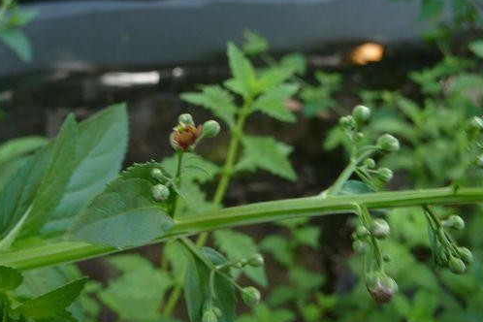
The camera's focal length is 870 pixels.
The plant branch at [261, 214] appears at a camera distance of 0.215 m.
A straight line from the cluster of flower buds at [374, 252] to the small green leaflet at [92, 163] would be 0.103 m long.
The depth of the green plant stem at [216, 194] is 0.392 m.
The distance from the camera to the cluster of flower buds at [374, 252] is 0.217 m.
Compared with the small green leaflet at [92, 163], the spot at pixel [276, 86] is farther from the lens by 0.110 m.
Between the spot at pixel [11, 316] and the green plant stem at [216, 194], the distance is 0.172 m.
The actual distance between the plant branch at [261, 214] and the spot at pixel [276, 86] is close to 0.181 m.
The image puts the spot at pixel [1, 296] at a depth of 0.231 m.
